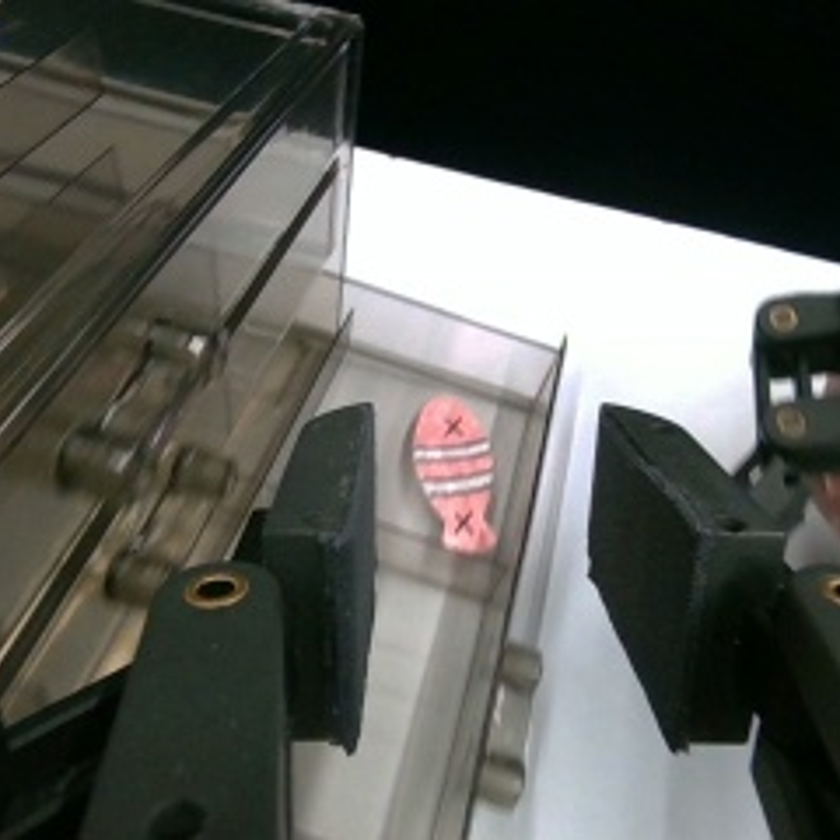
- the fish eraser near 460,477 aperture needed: 0.023 metres
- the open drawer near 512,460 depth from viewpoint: 0.232 metres
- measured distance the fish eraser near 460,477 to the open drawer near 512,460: 0.020 metres
